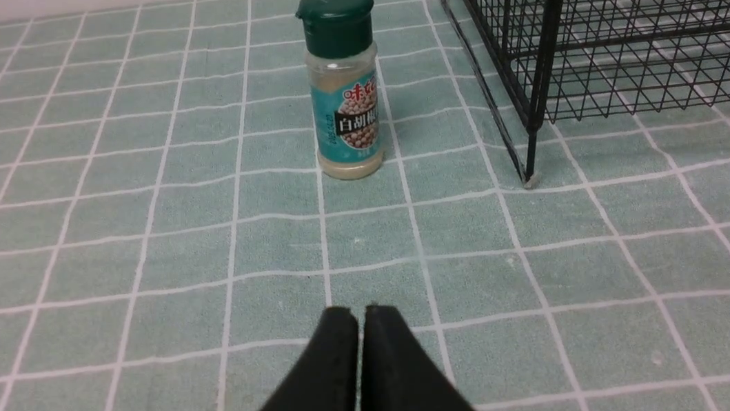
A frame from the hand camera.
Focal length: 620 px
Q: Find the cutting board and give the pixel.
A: not in this picture
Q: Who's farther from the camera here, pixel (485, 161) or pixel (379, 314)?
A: pixel (485, 161)
